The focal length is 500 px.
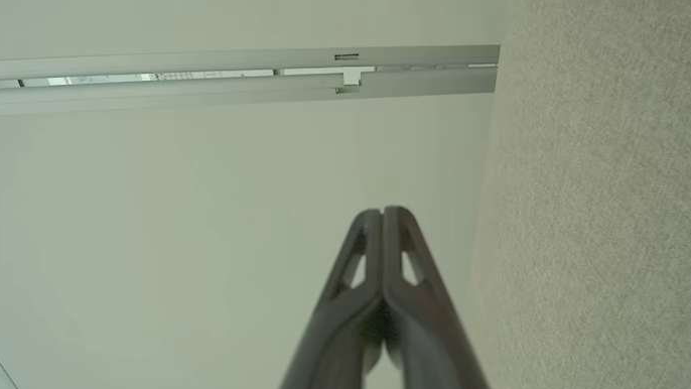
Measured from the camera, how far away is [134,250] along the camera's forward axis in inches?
30.08

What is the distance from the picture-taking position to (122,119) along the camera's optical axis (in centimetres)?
66.1

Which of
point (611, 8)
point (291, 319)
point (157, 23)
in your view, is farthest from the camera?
point (291, 319)

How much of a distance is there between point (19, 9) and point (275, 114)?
32.0 centimetres

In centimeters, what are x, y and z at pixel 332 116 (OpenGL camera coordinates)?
(-1.6, 10.5, -66.5)

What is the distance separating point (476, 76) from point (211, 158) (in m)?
0.375

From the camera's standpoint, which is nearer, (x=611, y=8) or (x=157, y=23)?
(x=611, y=8)

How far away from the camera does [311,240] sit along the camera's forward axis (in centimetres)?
76.6

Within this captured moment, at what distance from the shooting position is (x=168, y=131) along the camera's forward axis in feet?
2.201

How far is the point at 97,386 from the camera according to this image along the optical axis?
91.0 cm

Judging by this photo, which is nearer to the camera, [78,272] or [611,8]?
[611,8]

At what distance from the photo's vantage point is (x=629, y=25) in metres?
0.213

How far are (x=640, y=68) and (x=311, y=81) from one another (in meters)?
0.474

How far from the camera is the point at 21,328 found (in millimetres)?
836

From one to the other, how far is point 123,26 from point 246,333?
0.516 metres

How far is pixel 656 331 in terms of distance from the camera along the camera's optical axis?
0.658 feet

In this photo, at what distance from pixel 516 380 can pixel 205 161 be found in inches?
19.24

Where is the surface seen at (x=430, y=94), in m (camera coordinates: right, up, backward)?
(0.113, 0.133, -0.650)

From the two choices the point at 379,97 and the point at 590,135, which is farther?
the point at 379,97

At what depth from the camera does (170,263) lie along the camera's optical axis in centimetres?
77.8

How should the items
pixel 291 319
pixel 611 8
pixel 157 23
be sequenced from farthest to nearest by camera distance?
pixel 291 319 → pixel 157 23 → pixel 611 8

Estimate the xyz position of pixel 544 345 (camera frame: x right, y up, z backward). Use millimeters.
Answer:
(129, -98, -319)

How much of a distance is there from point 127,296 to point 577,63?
2.489 feet
